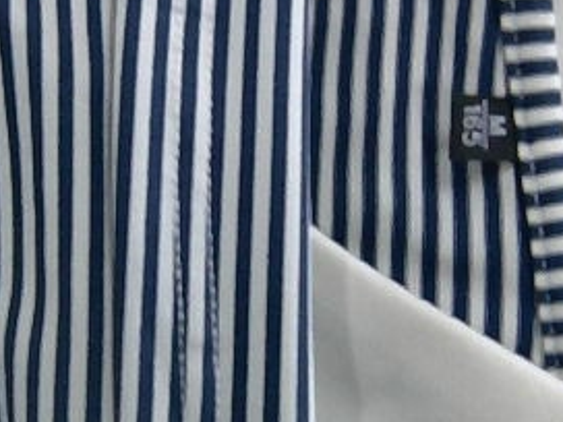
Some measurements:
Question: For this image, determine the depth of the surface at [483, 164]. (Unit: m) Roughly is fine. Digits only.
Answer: 0.20

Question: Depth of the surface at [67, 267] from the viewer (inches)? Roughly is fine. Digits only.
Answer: 7

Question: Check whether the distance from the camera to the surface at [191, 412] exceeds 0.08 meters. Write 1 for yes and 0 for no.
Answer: 1

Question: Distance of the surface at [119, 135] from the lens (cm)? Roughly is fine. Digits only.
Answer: 18

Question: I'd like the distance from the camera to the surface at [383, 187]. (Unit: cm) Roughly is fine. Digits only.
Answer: 20

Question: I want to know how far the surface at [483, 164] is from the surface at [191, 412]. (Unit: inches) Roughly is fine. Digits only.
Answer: 3

